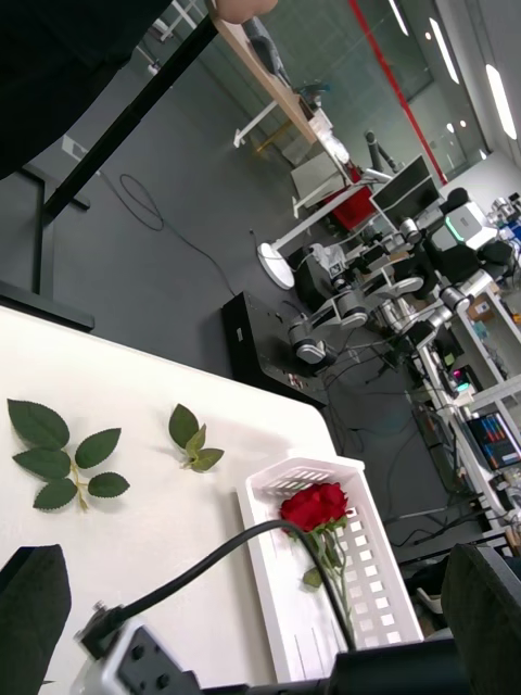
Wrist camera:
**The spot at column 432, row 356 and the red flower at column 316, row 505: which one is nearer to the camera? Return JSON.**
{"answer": "red flower at column 316, row 505"}

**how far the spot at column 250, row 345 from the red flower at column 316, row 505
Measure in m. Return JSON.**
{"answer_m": 1.7}

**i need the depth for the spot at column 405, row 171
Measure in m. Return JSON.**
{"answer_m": 3.0}

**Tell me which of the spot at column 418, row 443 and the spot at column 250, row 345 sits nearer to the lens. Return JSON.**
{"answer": "spot at column 250, row 345"}

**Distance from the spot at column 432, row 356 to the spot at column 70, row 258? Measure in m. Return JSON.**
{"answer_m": 2.6}

